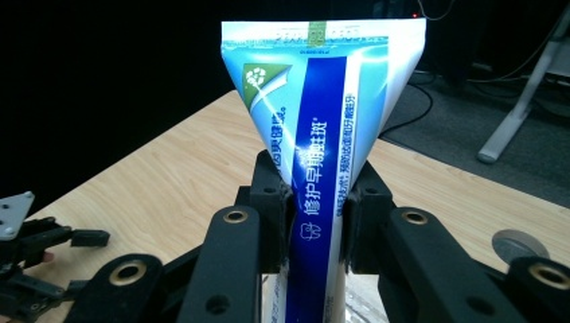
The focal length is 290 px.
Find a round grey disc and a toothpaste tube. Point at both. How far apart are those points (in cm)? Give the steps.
Round grey disc: pixel (514, 244), depth ≈ 31.9 cm
Toothpaste tube: pixel (321, 141), depth ≈ 7.9 cm
Difference across the image ≈ 26.1 cm
Depth difference = 31.9 - 7.9 = 24.0 cm
Distance = √(difference across the image² + depth difference²) = √(26.1² + 24.0²) = 35.5 cm
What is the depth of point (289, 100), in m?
0.077
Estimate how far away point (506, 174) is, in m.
1.158
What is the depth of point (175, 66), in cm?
76.9
